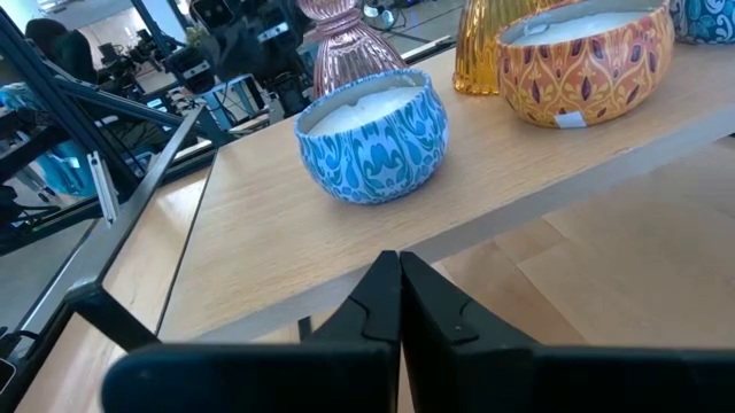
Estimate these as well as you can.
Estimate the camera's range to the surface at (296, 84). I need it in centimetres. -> 70.6 cm.
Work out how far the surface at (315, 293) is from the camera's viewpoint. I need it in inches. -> About 4.9 in.
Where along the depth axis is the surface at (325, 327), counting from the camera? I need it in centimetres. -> The camera is 6.5 cm from the surface at (325, 327).
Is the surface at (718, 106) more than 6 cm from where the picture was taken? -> Yes
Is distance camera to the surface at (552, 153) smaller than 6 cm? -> No
